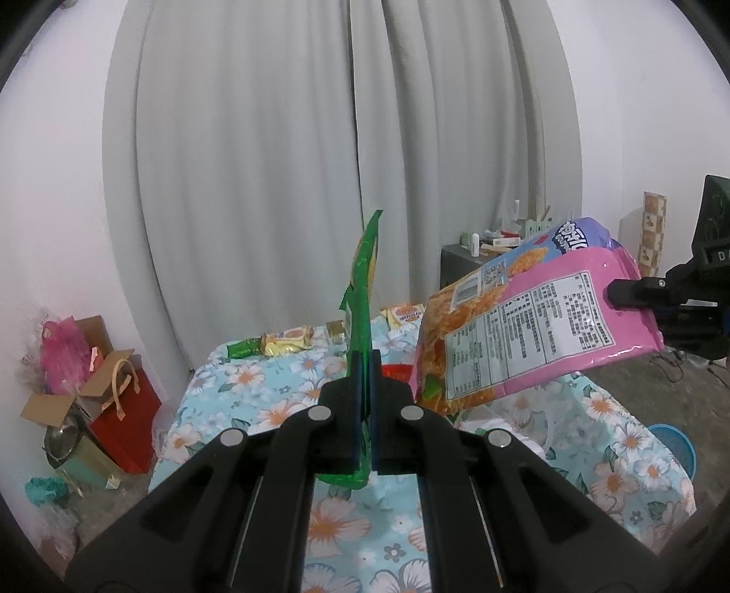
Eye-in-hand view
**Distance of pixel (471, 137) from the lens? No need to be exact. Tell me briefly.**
It's about 122 centimeters away.

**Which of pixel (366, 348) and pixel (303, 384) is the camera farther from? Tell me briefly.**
pixel (303, 384)

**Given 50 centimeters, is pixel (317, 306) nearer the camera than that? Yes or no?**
no

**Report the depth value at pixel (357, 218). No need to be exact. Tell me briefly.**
Somewhere near 117 centimeters.

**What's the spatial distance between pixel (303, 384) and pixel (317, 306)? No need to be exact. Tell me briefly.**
It's about 88 centimeters.

